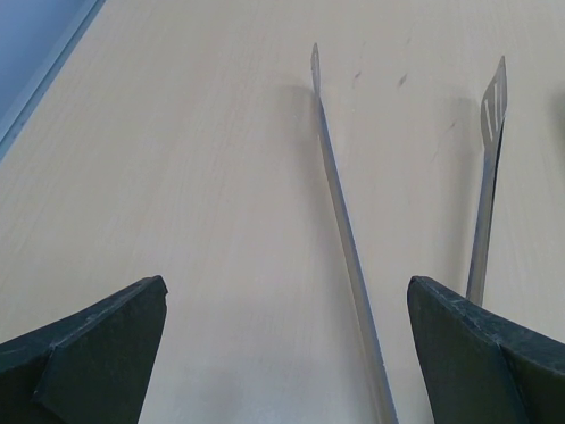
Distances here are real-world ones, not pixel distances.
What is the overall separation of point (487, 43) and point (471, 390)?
1.115 ft

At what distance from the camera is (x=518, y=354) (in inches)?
3.08

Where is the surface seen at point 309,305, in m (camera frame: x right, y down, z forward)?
(0.014, 0.049, 0.232)

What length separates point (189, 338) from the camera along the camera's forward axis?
0.733 ft

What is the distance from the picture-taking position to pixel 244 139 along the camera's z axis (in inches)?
11.89

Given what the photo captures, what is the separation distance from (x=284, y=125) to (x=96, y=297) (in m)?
0.16

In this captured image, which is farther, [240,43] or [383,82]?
[240,43]

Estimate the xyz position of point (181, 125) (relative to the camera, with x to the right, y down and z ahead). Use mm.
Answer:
(-69, -59, 311)

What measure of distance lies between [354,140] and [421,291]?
179 millimetres

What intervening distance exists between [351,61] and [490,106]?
0.355 ft

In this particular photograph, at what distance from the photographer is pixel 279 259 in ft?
0.81

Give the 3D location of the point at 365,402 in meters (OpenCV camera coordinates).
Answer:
(0.039, 0.090, 0.202)

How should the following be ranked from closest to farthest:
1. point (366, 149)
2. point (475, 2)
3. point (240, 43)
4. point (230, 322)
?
point (230, 322) < point (366, 149) < point (240, 43) < point (475, 2)

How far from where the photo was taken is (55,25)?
1.372 ft

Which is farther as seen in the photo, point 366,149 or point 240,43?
point 240,43

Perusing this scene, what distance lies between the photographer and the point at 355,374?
0.21 m

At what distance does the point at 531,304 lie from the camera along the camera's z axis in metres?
0.23

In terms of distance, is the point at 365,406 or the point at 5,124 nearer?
the point at 365,406

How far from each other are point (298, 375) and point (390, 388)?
45 millimetres

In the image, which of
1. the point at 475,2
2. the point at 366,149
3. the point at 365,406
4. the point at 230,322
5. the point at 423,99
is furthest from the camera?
the point at 475,2

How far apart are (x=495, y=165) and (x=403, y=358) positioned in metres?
0.15

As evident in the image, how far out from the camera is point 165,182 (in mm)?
283

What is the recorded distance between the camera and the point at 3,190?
0.28 m
